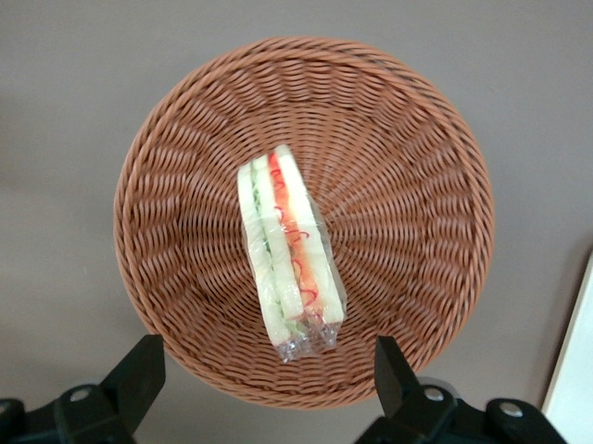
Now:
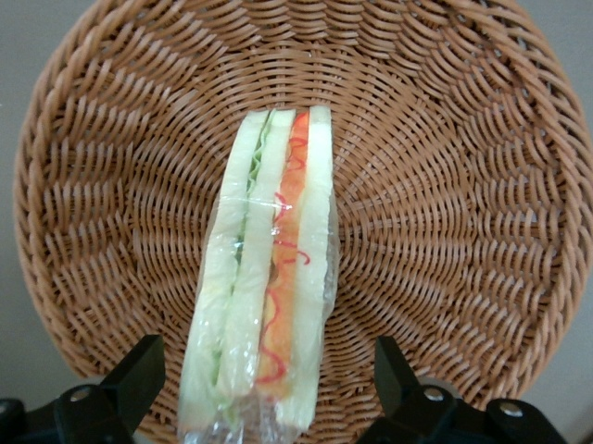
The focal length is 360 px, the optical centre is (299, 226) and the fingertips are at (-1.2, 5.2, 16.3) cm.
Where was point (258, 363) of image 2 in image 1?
[301, 297]
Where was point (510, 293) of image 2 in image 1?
[451, 254]
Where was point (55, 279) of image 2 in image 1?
[164, 321]
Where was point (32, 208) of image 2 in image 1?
[136, 279]
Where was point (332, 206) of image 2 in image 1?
[310, 200]
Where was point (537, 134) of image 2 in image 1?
[449, 146]
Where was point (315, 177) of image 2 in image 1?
[293, 187]
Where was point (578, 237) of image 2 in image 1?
[482, 212]
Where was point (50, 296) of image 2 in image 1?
[165, 332]
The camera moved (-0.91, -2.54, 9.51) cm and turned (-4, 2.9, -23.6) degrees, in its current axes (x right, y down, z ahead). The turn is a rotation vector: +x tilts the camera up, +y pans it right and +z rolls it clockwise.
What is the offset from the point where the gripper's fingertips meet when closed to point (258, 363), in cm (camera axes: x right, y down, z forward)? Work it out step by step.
Match in image 1: (301, 297)
Lens distortion: small
Without the rotation = (301, 297) rotated by (4, -2.9, 23.6) degrees = (260, 263)
Disparity in y = 263 − 363 = -100 px
Pixels from centre = 263 − 226 = 37 px
Depth = (focal length × move down − pixels from centre × move ahead) ÷ disparity = (360 × (-2.54) − 37 × 9.51) ÷ (-100) = (-914.4 − 351.87) ÷ (-100) = -1266.27 ÷ (-100) = 12.7 cm
Right of the camera = (x − centre x) × depth ÷ focal length = (258 − 299) × 12.7 ÷ 360 = -1.4 cm
Down from the camera = (y − centre y) × depth ÷ focal length = (363 − 226) × 12.7 ÷ 360 = 4.8 cm
From the fingertips = (right, down, depth) − fingertips = (-1.4, 4.8, 12.7) − (-1.2, 5.2, 16.3) = (-0.2, -0.4, -3.6) cm
Between the fingers? maybe
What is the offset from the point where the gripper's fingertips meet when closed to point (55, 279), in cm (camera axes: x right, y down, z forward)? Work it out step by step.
Match in image 1: (164, 321)
Lens distortion: small
Without the rotation = (164, 321) rotated by (4, -2.9, 23.6) degrees = (123, 231)
Disparity in x = 123 − 55 = 68 px
Pixels from centre = 123 − 299 = -176 px
Depth = (focal length × move right − pixels from centre × move ahead) ÷ disparity = (360 × (-0.91) − (-176) × 9.51) ÷ 68 = (-327.6 − (-1673.76)) ÷ 68 = 1346.16 ÷ 68 = 19.8 cm
Right of the camera = (x − centre x) × depth ÷ focal length = (55 − 299) × 19.8 ÷ 360 = -13.4 cm
Down from the camera = (y − centre y) × depth ÷ focal length = (279 − 226) × 19.8 ÷ 360 = 2.9 cm
From the fingertips = (right, down, depth) − fingertips = (-13.4, 2.9, 19.8) − (-1.2, 5.2, 16.3) = (-12.2, -2.3, 3.5) cm
Between the fingers? no
